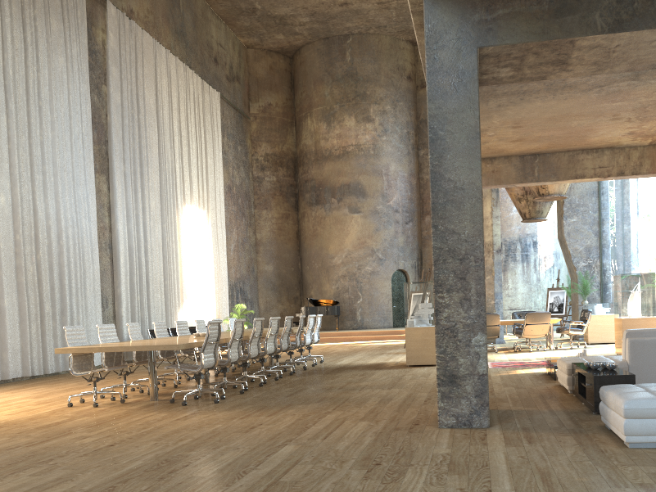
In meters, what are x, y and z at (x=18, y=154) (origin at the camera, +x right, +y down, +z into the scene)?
(-5.82, -1.69, 13.98)

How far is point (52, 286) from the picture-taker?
1456cm

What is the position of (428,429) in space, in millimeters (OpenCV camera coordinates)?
(884, 1601, 6148)

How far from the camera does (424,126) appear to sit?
2975 centimetres

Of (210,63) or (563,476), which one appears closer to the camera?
(563,476)

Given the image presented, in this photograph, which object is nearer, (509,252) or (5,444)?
(5,444)

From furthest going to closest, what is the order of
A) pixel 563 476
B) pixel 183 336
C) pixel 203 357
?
pixel 183 336 → pixel 203 357 → pixel 563 476

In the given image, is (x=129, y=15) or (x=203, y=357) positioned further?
(x=129, y=15)

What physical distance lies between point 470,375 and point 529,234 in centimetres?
2164

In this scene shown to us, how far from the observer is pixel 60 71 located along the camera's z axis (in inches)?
617

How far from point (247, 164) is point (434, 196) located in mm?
22806

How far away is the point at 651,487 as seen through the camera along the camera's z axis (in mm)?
3897

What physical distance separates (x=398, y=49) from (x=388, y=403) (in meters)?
23.1

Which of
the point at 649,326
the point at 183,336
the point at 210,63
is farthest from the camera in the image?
the point at 210,63

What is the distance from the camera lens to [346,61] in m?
28.6

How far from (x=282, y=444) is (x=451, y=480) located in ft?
6.00

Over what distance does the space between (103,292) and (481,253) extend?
41.1ft

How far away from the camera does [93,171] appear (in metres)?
16.7

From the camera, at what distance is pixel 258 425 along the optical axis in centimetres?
679

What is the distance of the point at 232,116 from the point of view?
27.3 metres

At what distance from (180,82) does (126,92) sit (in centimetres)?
387

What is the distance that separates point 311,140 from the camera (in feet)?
95.6

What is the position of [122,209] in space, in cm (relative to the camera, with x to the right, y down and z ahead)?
(-498, -87, 1781)
